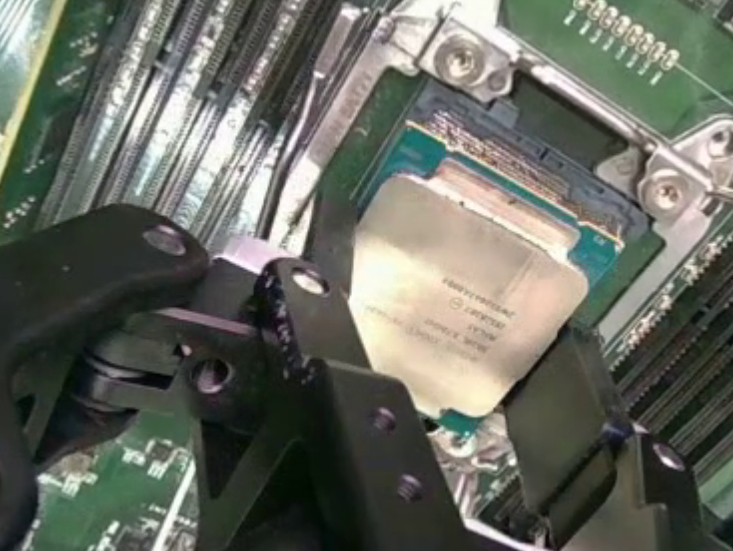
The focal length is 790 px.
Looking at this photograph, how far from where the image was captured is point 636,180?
0.152 m

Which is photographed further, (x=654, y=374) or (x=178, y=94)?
(x=654, y=374)

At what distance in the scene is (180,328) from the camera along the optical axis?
10.5 cm

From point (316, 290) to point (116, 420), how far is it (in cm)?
3.3

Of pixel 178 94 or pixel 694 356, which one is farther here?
pixel 694 356

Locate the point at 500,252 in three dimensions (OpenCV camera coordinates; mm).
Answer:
(24, -4, 143)

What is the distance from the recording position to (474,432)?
16.5cm

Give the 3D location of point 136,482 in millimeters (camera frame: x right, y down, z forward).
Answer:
(-57, 52, 195)

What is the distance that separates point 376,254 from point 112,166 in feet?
0.178

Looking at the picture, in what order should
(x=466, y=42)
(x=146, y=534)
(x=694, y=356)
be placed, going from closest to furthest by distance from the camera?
1. (x=466, y=42)
2. (x=694, y=356)
3. (x=146, y=534)

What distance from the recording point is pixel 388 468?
81mm

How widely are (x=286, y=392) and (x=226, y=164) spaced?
0.226 ft

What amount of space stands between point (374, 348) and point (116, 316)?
0.216ft

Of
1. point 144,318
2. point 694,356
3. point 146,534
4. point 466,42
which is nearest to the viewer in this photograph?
point 144,318

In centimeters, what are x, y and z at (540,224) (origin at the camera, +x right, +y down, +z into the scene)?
(3.2, -0.9, 14.4)

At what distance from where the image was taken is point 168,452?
0.190 meters

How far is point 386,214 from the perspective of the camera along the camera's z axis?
5.56 inches

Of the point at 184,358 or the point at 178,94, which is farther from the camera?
the point at 178,94

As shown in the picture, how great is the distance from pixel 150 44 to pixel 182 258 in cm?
5.4

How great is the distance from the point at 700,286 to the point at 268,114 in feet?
0.309

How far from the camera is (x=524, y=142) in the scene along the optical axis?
148 millimetres

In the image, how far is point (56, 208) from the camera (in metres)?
0.159

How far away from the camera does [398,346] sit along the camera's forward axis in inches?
6.06
